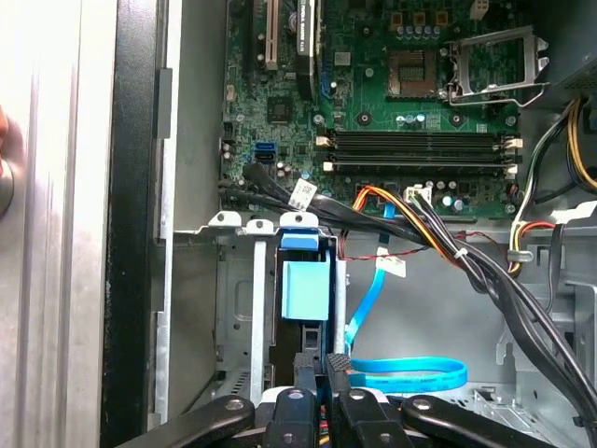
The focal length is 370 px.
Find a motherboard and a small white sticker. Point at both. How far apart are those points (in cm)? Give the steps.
Motherboard: at (345, 98), depth ≈ 31.0 cm
Small white sticker: at (393, 265), depth ≈ 26.0 cm
Gap across the image ≈ 13.8 cm
Depth gap = 31.0 − 26.0 = 5.0 cm
Distance = √(gap across the image² + depth gap²) = √(13.8² + 5.0²) = 14.7 cm
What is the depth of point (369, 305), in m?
0.25
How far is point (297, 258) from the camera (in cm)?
17.0
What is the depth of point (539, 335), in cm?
20.0
